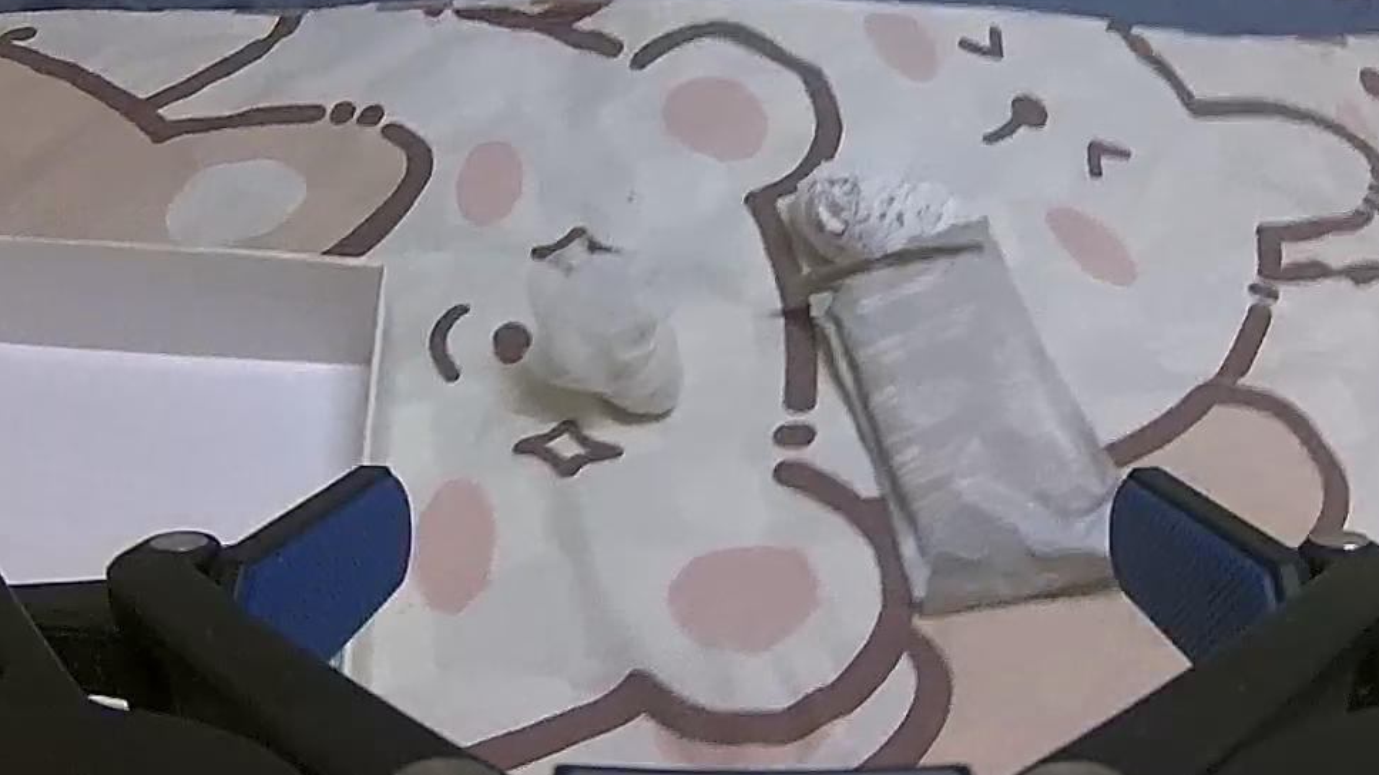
### With the grey pouch near (995, 472) as the reference, is the white box near (30, 401) to its left or right in the image?
Left

### If the fingers spread to 3 cm, is the grey pouch near (995, 472) too wide for them? Answer yes or no.
Yes

